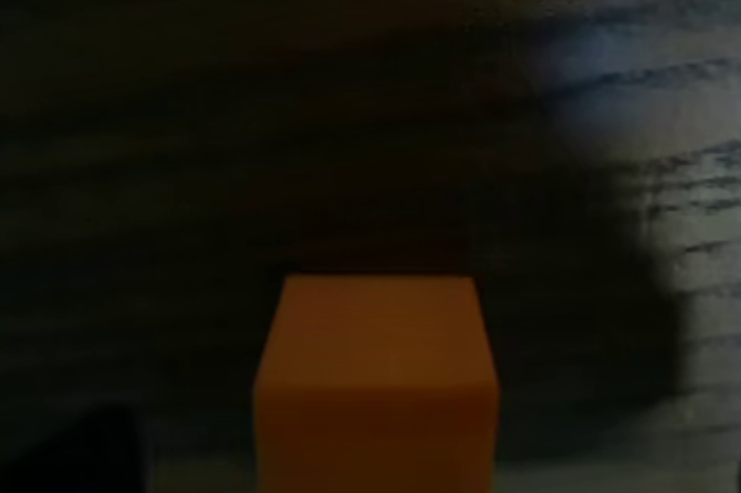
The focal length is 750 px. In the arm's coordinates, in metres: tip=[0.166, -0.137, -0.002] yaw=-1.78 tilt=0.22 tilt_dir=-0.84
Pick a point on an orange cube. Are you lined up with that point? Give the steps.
Orange cube: at (379, 381)
Going straight down, the gripper lands at: (433, 453)
Offset right in the image: about -0.006 m
Offset up in the image: about 0.020 m
Image right, in the arm's axes = (cos(yaw), sin(yaw)) = (cos(-1.78), sin(-1.78)) = (-0.208, -0.978)
Image up, in the arm's axes = (-sin(yaw), cos(yaw)) = (0.978, -0.208)
Move = offset right * image right + offset up * image up = -0.006 * (-0.208, -0.978) + 0.020 * (0.978, -0.208) = (0.021, 0.002) m
Goal = tip + move = (0.166, -0.137) + (0.021, 0.002) = (0.187, -0.135) m
Length of the move = sqrt(0.021^2 + 0.002^2) = 0.021 m
Lined up (within 0.02 m)? 0.021 >= 0.02, so no
